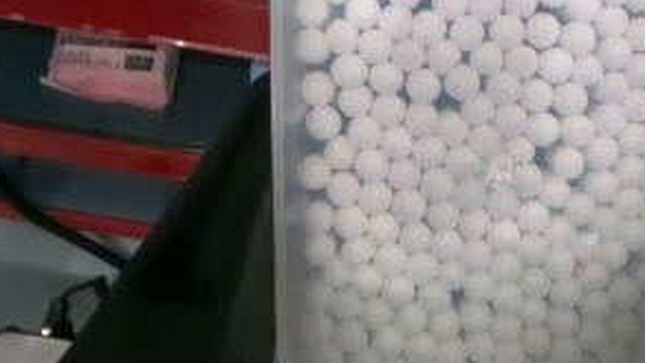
Which one's further back, the spot at pixel (192, 337) or the spot at pixel (34, 89)?

spot at pixel (34, 89)

How far is the spot at pixel (192, 337) from the spot at pixel (34, 89)? Report lengths in centimeters.

74.6

Find the real distance, not the image one, between the spot at pixel (58, 196) and the spot at pixel (23, 67). Report lengths in centimeters.

51.4

What's the depth of the spot at pixel (179, 9) in this frame? Report lengths in centimeters.

35.5

Assess if the spot at pixel (58, 196) is at a larger distance from the camera than the spot at pixel (23, 67).

yes

